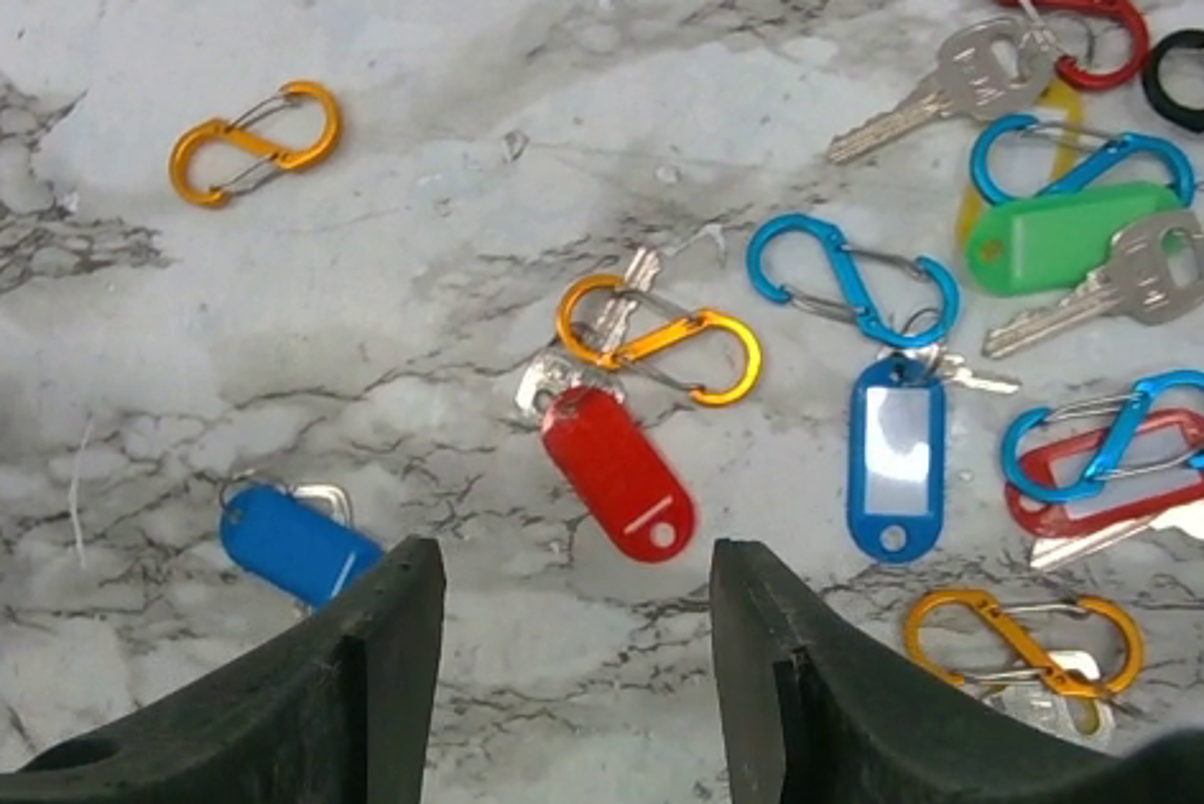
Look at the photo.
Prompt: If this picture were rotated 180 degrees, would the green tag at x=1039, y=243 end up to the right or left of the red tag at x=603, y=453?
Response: Left

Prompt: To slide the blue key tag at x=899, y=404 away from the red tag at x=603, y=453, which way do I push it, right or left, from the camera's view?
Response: Right

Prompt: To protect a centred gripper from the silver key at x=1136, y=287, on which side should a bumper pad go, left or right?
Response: Right

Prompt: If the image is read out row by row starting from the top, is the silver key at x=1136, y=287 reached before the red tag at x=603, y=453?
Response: Yes

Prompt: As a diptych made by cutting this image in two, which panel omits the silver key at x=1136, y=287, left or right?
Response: Left

